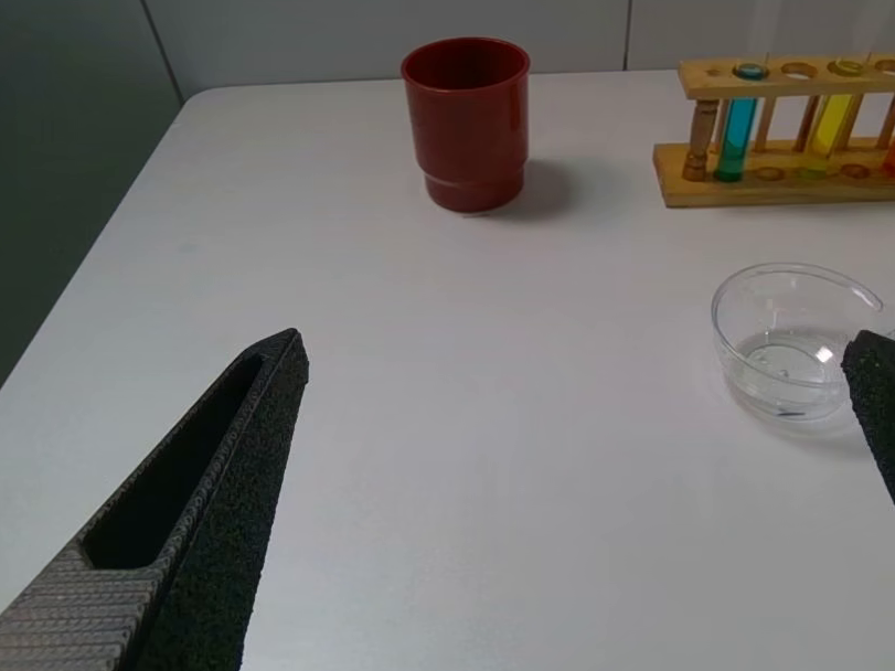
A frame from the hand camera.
Q: Please, the length of the red cup?
A: 11.6 centimetres.
